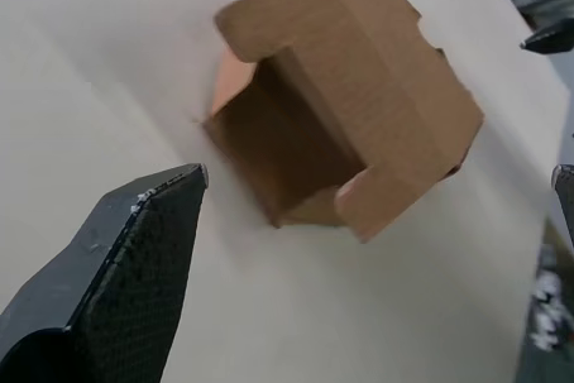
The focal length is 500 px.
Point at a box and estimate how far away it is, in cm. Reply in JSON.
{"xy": [340, 114], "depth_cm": 18.3}
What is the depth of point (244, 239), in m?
0.186
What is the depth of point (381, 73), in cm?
19.2
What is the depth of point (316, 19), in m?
0.183
